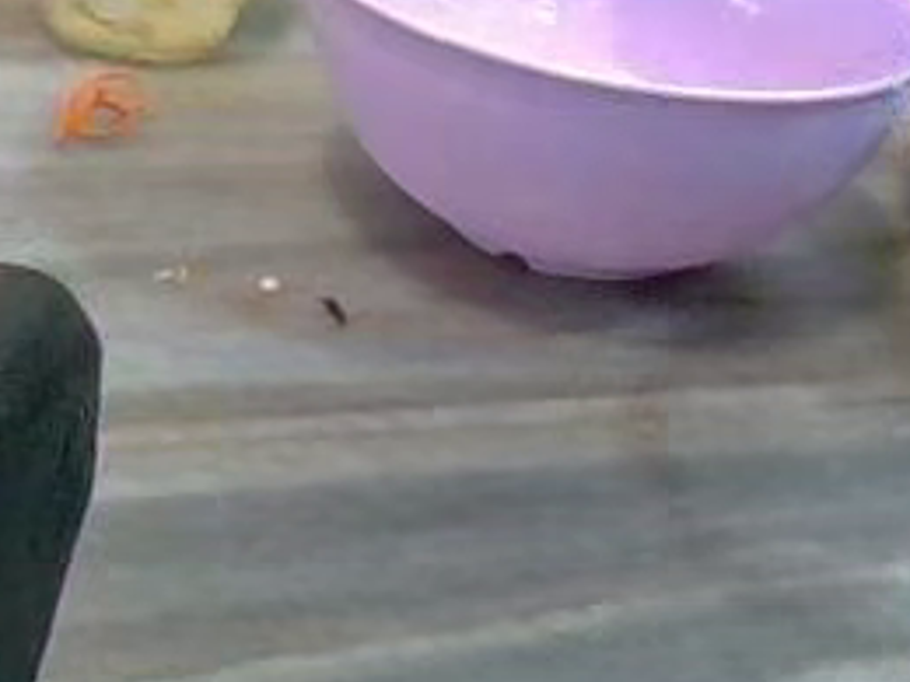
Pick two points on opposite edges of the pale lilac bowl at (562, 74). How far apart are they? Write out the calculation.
Physical size ~ 11.7 cm
Opposite edges: (316, 33), (886, 128)
Size in the image = sqrt((886 - 316)**2 + (128 - 33)**2) = 578 px
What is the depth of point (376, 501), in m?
0.251
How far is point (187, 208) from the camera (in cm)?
33.0
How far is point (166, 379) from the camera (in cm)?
27.2
